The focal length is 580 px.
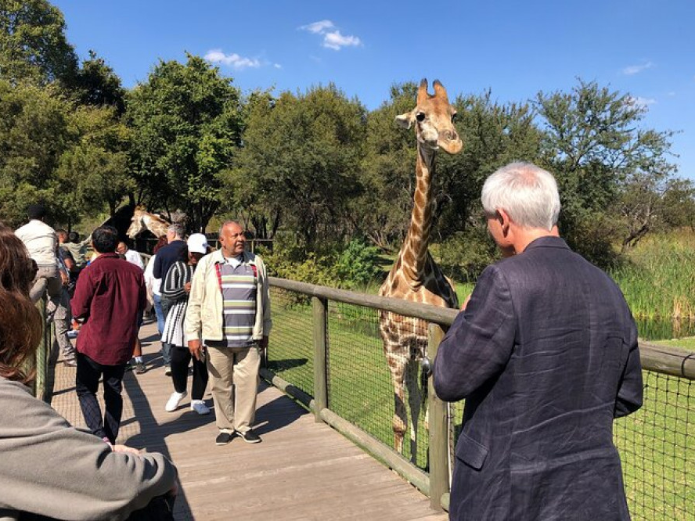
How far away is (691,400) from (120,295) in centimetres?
661

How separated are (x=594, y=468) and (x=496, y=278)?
683 mm

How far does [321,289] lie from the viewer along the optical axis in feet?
16.4

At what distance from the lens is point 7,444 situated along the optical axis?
1.21m

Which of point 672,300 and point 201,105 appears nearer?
point 672,300

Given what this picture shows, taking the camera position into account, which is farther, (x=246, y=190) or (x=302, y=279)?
(x=246, y=190)

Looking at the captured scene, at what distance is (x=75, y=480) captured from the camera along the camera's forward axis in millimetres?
1289

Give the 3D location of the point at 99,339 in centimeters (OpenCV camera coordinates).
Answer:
(-175, 56, 415)

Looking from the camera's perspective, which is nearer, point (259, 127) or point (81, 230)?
point (259, 127)

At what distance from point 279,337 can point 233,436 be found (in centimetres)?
566

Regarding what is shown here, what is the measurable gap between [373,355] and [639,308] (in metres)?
7.73

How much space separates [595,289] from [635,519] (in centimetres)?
338

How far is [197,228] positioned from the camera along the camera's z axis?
34.1 meters

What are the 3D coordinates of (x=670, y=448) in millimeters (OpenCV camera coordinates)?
(3196, 1863, 5661)

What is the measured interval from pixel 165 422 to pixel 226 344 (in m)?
1.32

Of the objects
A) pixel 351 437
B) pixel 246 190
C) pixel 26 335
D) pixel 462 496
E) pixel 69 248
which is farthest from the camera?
pixel 246 190

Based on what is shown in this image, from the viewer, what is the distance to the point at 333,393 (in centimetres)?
763

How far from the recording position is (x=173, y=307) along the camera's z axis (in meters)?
5.90

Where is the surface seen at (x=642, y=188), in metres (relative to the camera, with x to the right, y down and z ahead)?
(13.02, -3.20, 25.31)

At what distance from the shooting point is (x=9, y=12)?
35054 mm

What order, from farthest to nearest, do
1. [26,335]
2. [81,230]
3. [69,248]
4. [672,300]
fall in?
[81,230] > [672,300] > [69,248] > [26,335]

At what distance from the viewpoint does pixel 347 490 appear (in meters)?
3.90

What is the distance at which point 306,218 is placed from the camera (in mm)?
20221
